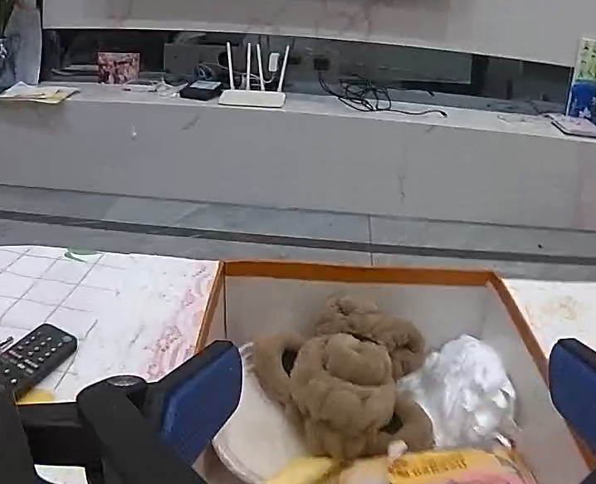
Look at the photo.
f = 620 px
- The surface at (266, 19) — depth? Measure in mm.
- 1884 millimeters
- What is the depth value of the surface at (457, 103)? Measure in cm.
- 192.1 centimeters
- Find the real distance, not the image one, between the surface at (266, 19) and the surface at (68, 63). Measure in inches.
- 29.0 inches
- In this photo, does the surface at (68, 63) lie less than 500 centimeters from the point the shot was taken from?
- yes
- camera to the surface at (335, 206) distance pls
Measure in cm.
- 186.1 centimeters
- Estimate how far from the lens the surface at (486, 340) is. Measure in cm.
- 46.4 centimeters
